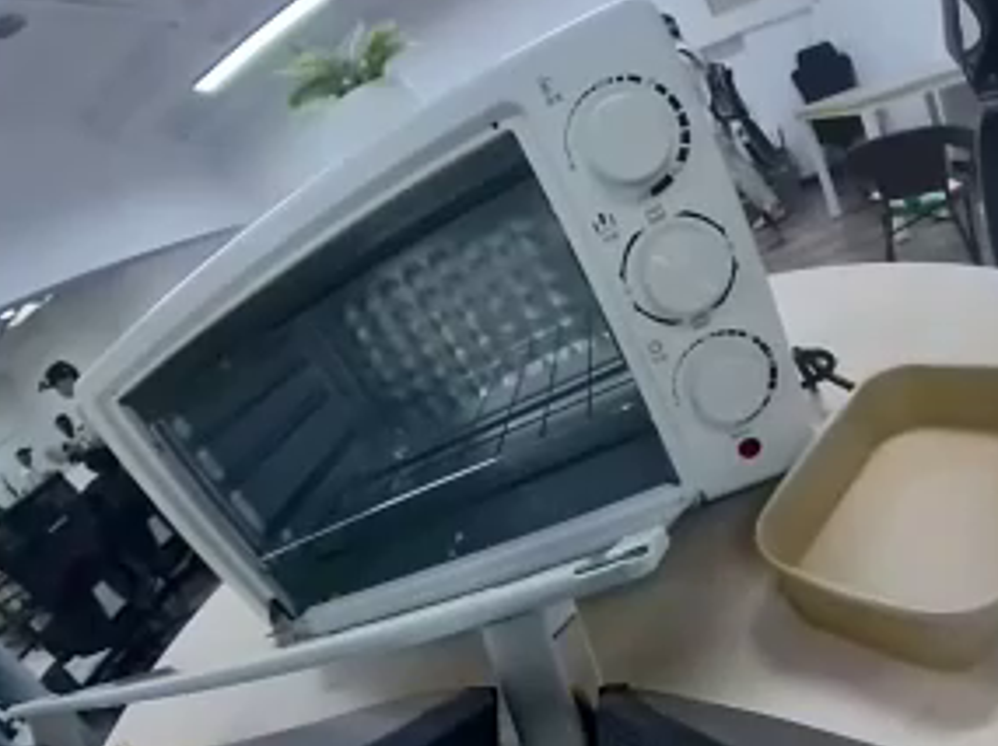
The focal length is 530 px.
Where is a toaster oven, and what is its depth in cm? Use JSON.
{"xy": [491, 344], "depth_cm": 52.7}
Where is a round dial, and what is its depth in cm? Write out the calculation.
Location: (681, 264)
Edges: (632, 293), (729, 244)
Size in the image = sqrt((729 - 632)**2 + (293 - 244)**2) = 109 px
True size ~ 5.0 cm
Depth = focal length * true size / size in the image = 530 * 5.0 / 109 = 24.3 cm
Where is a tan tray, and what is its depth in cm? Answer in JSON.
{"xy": [905, 534], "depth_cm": 23.0}
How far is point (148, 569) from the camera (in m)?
2.146
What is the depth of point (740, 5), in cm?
339.3
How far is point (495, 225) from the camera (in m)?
0.468
